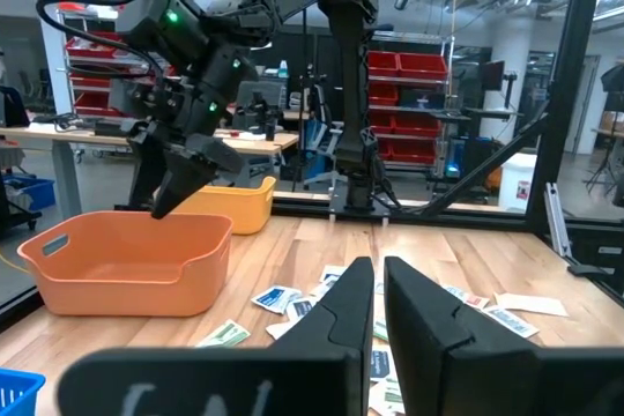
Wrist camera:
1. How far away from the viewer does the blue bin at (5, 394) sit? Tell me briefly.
Somewhere near 10.1 inches.
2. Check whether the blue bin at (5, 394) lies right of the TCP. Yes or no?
No.
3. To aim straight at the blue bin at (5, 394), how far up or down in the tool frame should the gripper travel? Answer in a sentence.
Offset is 5.9 inches down.
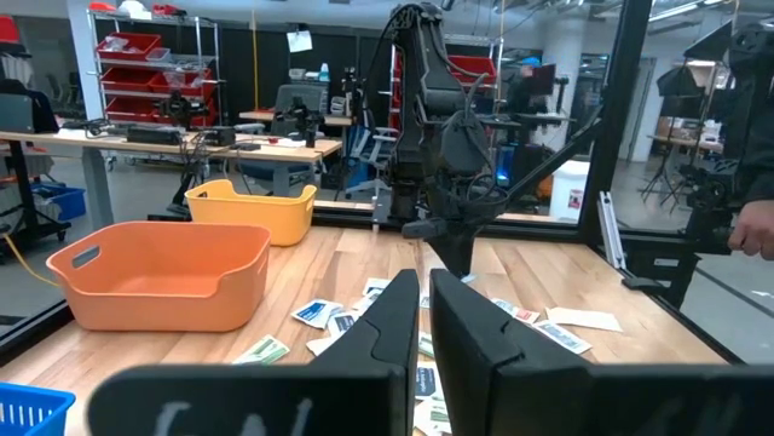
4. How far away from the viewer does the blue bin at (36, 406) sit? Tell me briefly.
Somewhere near 10.0 inches.
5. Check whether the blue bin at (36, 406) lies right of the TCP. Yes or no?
No.
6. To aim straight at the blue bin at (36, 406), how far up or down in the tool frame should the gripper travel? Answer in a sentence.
Offset is 5.7 inches down.
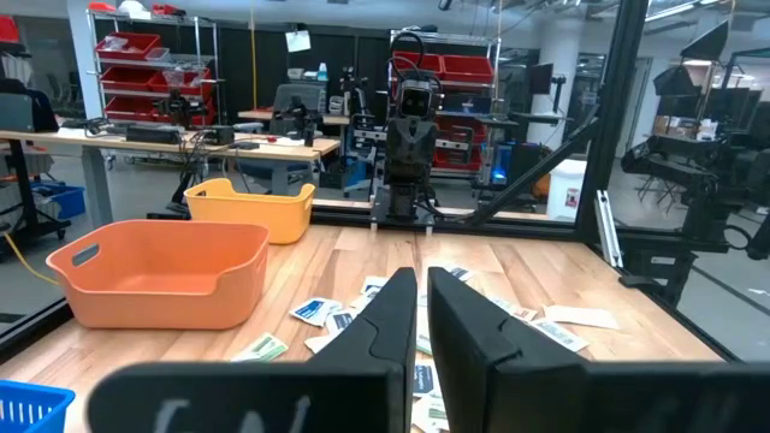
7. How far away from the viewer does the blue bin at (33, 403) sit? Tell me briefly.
Somewhere near 10.0 inches.
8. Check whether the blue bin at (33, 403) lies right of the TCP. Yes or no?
No.
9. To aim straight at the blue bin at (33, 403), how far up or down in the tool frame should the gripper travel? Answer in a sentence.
Offset is 5.7 inches down.
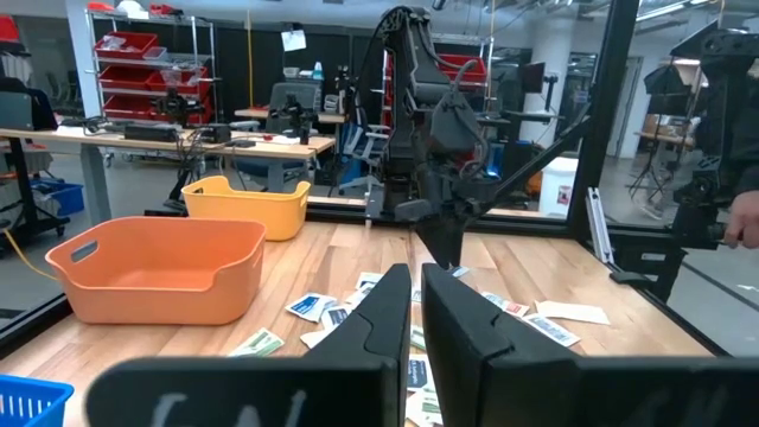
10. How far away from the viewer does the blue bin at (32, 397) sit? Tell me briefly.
Somewhere near 10.0 inches.
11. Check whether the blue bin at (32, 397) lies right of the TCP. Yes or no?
No.
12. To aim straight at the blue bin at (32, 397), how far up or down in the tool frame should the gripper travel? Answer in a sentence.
Offset is 5.7 inches down.
